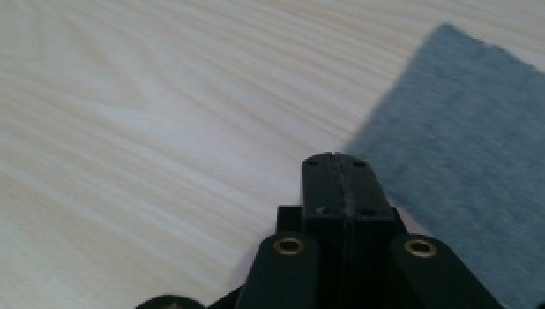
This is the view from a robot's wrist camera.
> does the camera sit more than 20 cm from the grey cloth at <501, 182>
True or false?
False
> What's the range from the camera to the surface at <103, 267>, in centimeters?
13.2 cm
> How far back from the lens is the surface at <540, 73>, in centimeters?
17.0 cm
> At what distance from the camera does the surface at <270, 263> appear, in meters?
0.067 m
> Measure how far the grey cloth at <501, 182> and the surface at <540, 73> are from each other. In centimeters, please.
6.6 cm
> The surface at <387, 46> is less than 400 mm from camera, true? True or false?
True
